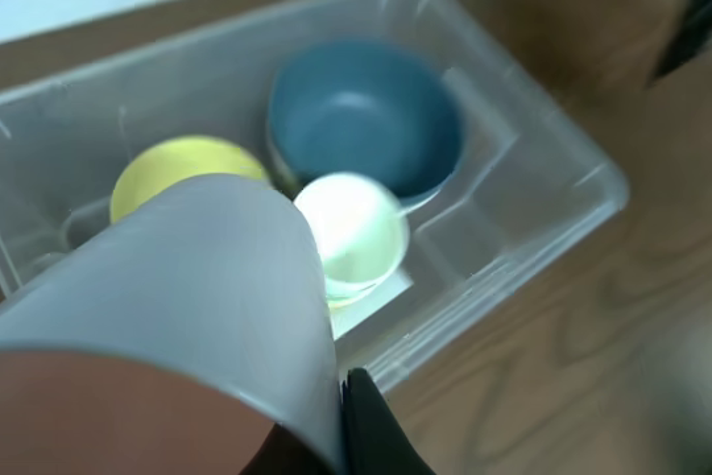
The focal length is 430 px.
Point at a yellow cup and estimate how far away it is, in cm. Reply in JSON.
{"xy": [185, 157], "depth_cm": 34.4}
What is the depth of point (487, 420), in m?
0.365
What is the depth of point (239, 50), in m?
0.333
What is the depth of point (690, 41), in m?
0.343
